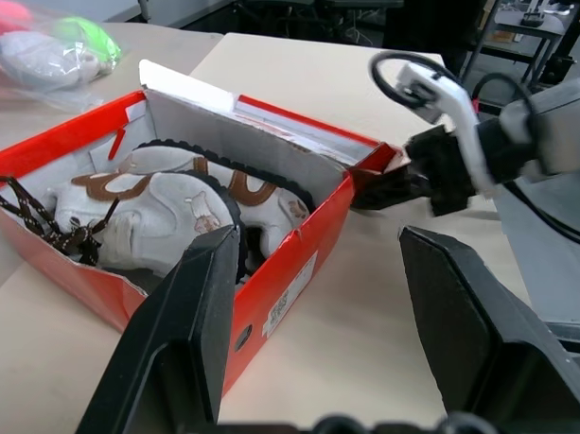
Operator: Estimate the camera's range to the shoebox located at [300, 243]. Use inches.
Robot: 8.5 in
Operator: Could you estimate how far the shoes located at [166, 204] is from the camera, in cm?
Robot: 22.0 cm
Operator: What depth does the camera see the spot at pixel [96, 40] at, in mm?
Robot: 523 mm
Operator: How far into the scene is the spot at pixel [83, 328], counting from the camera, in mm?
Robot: 238 mm
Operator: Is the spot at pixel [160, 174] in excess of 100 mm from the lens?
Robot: yes
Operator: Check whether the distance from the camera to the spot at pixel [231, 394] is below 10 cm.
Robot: no
